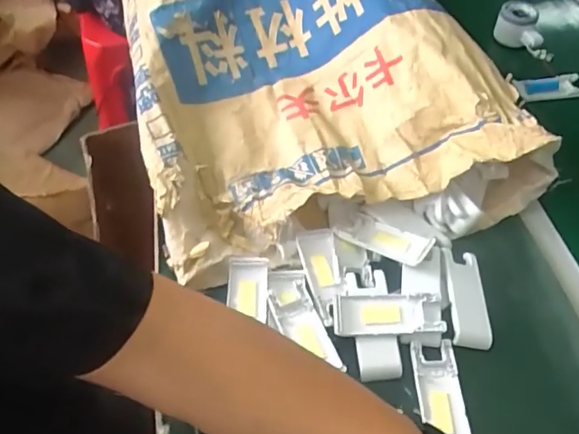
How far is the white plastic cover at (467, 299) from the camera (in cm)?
52.5
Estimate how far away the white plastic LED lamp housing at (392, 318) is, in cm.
49.5
